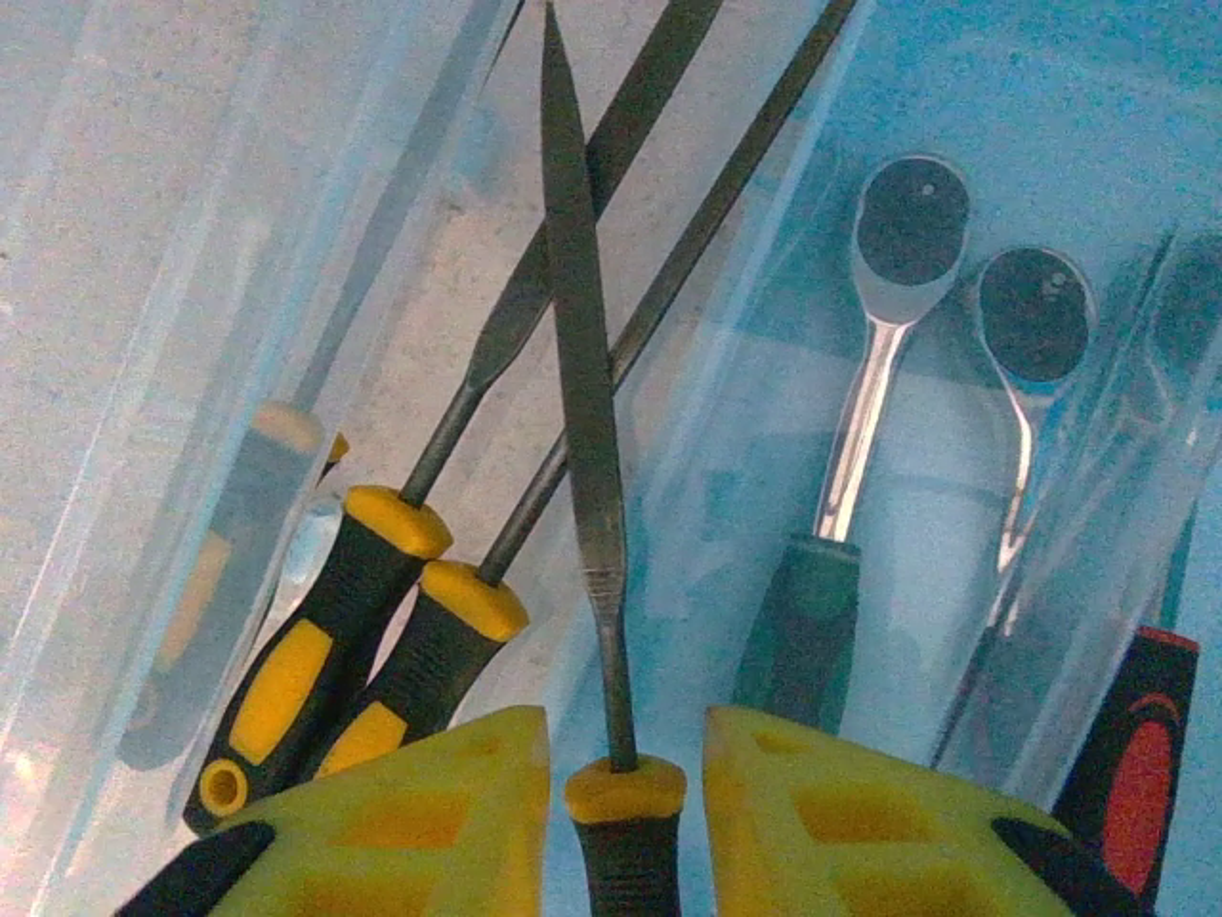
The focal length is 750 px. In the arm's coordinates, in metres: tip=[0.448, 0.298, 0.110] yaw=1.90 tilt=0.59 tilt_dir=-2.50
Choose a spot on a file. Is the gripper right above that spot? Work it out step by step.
File: at (583, 383)
Going straight down, the gripper lands at: (624, 743)
Error right in the picture ≈ -0.004 m
Error up in the picture ≈ 0.045 m
Picture right, in the arm's axes = (cos(yaw), sin(yaw)) = (cos(1.90), sin(1.90)) = (-0.323, 0.946)
Picture up, in the arm's axes = (-sin(yaw), cos(yaw)) = (-0.946, -0.323)
Move = error right × picture right + error up × picture up = -0.004 × (-0.323, 0.946) + 0.045 × (-0.946, -0.323) = (-0.041, -0.018) m
Target = tip + move = (0.448, 0.298) + (-0.041, -0.018) = (0.407, 0.280) m
Length of the move = √((-0.041)² + (-0.018)²) = 0.045 m
Lined up (within 0.02 m)? 0.045 ≥ 0.02, so no
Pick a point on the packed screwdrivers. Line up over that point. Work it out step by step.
Packed screwdrivers: at (344, 631)
Going straight down, the gripper lands at: (624, 743)
Error right in the picture ≈ -0.046 m
Error up in the picture ≈ 0.011 m
Picture right, in the arm's axes = (cos(yaw), sin(yaw)) = (cos(1.90), sin(1.90)) = (-0.323, 0.946)
Picture up, in the arm's axes = (-sin(yaw), cos(yaw)) = (-0.946, -0.323)
Move = error right × picture right + error up × picture up = -0.046 × (-0.323, 0.946) + 0.011 × (-0.946, -0.323) = (0.004, -0.047) m
Target = tip + move = (0.448, 0.298) + (0.004, -0.047) = (0.452, 0.251) m
Length of the move = √(0.004² + (-0.047)²) = 0.047 m
Lined up already (within 0.02 m)? 0.047 ≥ 0.02, so no
